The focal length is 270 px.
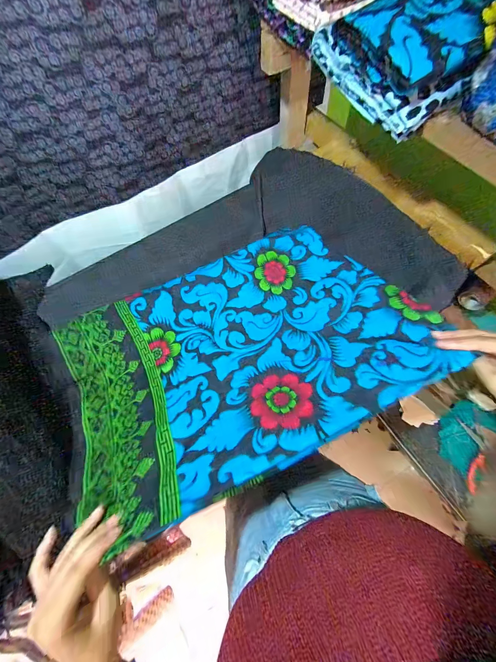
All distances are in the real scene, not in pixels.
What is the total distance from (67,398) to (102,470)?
0.142 metres

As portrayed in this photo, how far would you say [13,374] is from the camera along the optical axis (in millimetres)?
386

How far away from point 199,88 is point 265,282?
1.569 feet

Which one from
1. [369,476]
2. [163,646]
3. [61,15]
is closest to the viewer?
[61,15]

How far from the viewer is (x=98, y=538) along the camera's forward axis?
24.5 centimetres

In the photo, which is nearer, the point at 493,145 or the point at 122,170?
the point at 493,145

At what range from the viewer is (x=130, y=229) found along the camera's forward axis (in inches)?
31.32

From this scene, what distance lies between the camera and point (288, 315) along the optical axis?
430mm

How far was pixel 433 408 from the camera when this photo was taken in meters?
0.646

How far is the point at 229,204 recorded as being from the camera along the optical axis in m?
0.578

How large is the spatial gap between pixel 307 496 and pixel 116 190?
0.758m

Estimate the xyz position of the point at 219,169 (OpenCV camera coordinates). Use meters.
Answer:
(-0.081, -0.461, 0.766)

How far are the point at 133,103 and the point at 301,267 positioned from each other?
478 mm

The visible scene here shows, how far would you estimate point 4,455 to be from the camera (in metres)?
0.336

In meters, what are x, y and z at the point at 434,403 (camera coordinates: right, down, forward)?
(0.447, 0.174, 0.642)

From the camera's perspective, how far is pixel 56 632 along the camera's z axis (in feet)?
0.677

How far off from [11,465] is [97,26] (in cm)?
67.1

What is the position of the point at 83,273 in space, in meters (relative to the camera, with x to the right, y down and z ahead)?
(-0.308, -0.109, 0.503)

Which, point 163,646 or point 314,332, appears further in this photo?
point 163,646

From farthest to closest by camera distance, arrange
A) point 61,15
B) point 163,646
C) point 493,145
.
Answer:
1. point 163,646
2. point 61,15
3. point 493,145

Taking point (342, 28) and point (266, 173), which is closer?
point (342, 28)

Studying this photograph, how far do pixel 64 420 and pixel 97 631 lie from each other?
24.9 cm

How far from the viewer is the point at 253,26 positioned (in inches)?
21.21
